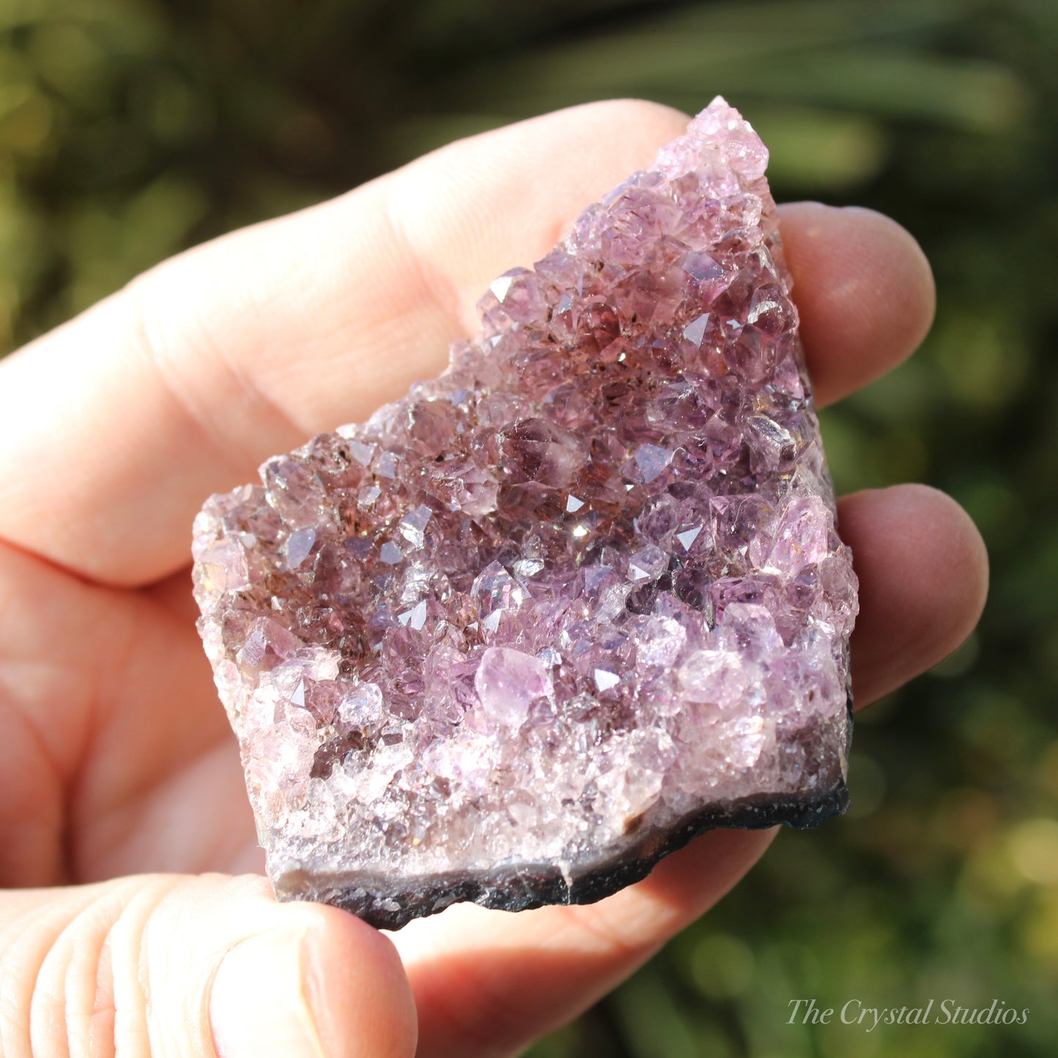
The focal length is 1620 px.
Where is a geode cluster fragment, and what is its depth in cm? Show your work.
Location: (549, 575)
Edge pixels: (333, 898), (765, 149)
Span in pixels = √((765 - 333)² + (898 - 149)²) = 865 px
Actual span ≈ 6.4 cm
Distance from the camera = focal length × actual span / span in pixels = 1620 × 6.4 / 865 = 12.0 cm
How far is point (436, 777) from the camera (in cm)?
11.4
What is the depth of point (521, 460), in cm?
12.3
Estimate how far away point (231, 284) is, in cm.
15.0
